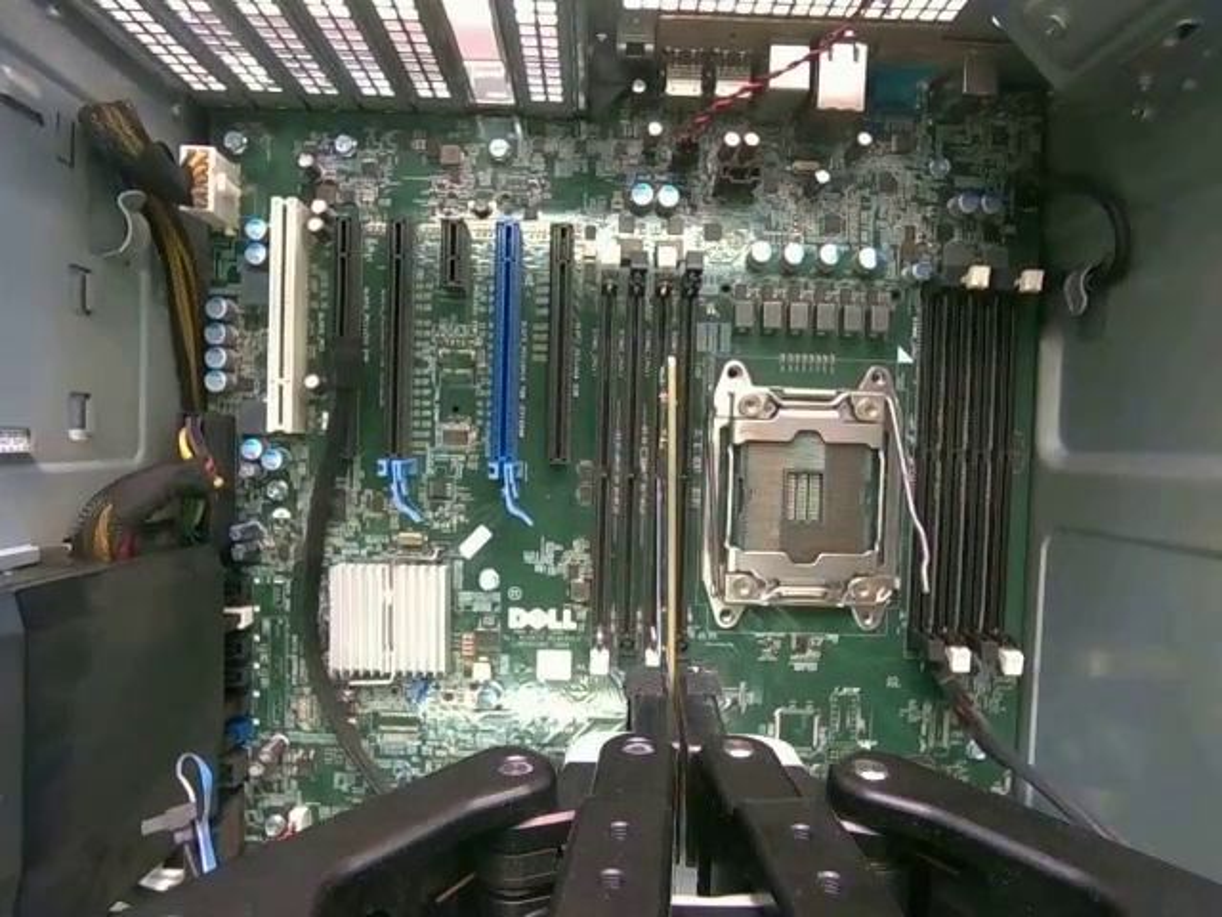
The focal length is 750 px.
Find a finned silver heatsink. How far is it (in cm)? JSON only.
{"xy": [388, 629], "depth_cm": 28.5}
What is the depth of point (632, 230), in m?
0.288
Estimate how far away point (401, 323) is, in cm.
27.9
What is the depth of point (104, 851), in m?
0.204
